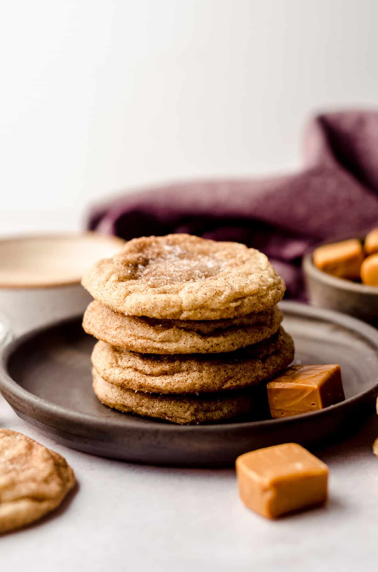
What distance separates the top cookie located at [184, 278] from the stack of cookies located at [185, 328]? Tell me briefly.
About 2 centimeters.
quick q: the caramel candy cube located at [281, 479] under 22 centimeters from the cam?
no
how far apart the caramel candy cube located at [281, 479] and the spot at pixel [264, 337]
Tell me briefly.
6 centimeters
